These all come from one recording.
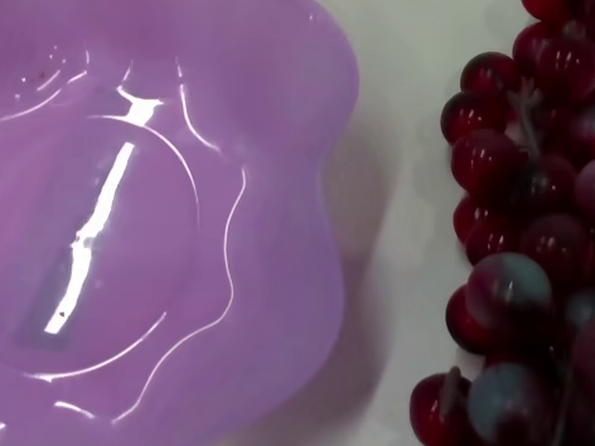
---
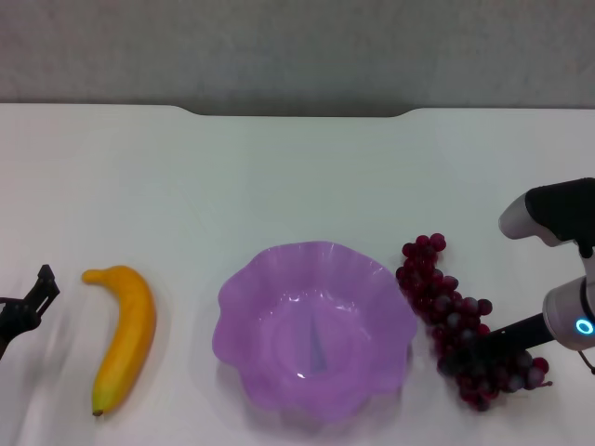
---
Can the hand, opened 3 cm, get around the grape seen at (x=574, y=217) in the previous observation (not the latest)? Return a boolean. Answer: True
